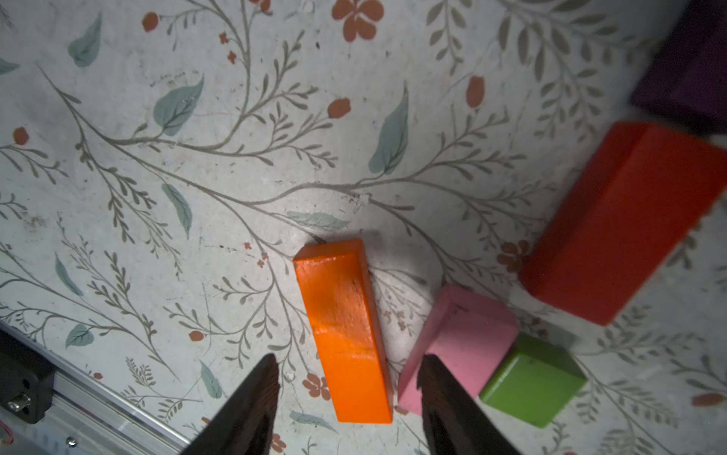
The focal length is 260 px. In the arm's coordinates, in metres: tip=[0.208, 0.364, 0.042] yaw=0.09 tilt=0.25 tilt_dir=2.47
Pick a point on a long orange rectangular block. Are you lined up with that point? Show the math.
Long orange rectangular block: pixel (340, 311)
Where the gripper would land: (362, 333)
Gap right in the image ≈ -0.010 m
Gap up in the image ≈ 0.010 m
Image right, in the arm's axes = (cos(yaw), sin(yaw)) = (cos(0.09), sin(0.09)) = (0.996, 0.090)
Image up, in the arm's axes = (-sin(yaw), cos(yaw)) = (-0.090, 0.996)
Move = gap right × image right + gap up × image up = -0.010 × (0.996, 0.090) + 0.010 × (-0.090, 0.996) = (-0.011, 0.009) m
New position = tip + move = (0.208, 0.364) + (-0.011, 0.009) = (0.197, 0.373) m
Distance to move = √((-0.011)² + 0.009²) = 0.014 m
Lined up (within 0.02 m)? 0.014 < 0.02, so yes
